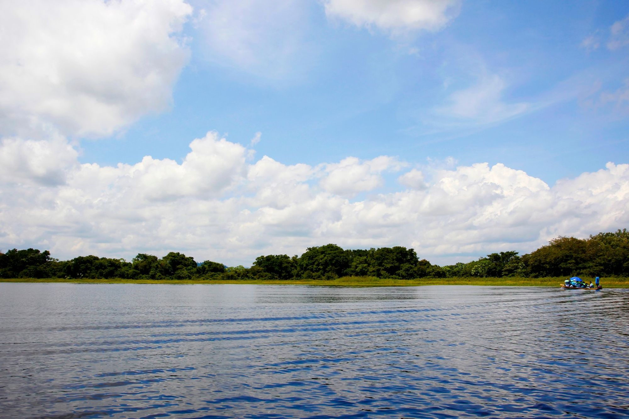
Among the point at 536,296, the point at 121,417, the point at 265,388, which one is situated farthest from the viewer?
the point at 536,296

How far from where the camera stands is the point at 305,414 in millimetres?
11836

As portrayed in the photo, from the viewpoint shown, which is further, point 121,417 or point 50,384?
point 50,384

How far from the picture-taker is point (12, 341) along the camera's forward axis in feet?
71.7

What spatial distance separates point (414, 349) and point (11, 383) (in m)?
16.6

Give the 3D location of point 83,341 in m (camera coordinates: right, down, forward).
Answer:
(-12.15, 6.94, 22.19)

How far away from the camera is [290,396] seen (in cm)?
1337

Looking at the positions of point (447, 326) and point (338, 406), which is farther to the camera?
point (447, 326)

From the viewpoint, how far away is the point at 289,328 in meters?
27.8

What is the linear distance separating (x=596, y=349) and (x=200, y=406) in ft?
64.1

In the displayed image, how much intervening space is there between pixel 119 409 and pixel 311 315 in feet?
78.0

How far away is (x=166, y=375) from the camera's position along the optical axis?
15648 millimetres

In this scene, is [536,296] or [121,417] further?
[536,296]

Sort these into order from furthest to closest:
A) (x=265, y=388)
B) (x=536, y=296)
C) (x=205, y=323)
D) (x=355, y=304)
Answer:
(x=536, y=296)
(x=355, y=304)
(x=205, y=323)
(x=265, y=388)

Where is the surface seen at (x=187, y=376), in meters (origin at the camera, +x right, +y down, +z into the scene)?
(-4.70, 6.18, 15.66)

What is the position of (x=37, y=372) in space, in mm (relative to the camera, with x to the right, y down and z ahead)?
(-10322, 6091, 15766)

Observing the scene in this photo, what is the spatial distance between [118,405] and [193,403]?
2.10m

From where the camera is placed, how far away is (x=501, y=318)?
34.0 meters

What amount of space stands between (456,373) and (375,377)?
3.26 metres

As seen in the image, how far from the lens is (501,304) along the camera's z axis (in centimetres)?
4741

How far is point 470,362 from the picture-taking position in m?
18.1

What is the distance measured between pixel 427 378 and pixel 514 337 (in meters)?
11.6

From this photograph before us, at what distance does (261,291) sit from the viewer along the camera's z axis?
78.4m
